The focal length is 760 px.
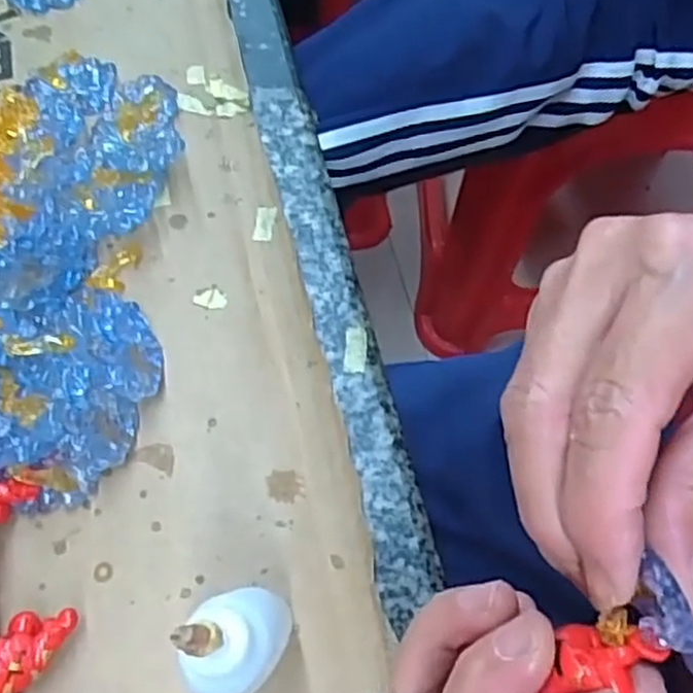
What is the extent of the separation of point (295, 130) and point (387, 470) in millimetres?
152

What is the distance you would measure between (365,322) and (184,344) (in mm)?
69

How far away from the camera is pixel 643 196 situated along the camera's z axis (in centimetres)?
109.8

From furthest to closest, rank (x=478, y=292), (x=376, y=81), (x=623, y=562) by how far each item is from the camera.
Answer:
(x=478, y=292) > (x=376, y=81) > (x=623, y=562)

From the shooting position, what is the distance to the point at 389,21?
1.674 ft

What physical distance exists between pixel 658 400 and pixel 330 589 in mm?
134

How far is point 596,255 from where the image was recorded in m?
0.179

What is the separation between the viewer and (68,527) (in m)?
0.257

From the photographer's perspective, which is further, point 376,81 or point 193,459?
point 376,81

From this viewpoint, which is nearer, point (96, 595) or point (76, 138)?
point (96, 595)

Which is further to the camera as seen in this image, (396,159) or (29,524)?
(396,159)

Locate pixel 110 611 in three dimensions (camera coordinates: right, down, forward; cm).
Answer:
(-7.7, 8.6, 24.8)

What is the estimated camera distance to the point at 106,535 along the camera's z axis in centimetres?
25.7

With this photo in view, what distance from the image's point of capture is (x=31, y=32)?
0.342m

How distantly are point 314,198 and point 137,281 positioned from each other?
0.262 ft

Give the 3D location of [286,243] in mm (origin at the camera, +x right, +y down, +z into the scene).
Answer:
(-24, -41, 300)

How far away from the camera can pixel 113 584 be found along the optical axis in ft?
0.823

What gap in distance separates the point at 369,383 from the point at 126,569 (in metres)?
0.106

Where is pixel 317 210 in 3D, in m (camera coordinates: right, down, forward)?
(-0.012, -0.056, 0.311)

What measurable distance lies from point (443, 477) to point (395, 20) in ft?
1.020

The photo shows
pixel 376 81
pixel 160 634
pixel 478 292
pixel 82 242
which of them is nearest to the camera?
pixel 160 634

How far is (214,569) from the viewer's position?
0.827 feet

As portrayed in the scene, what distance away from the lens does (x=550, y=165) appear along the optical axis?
73.2cm
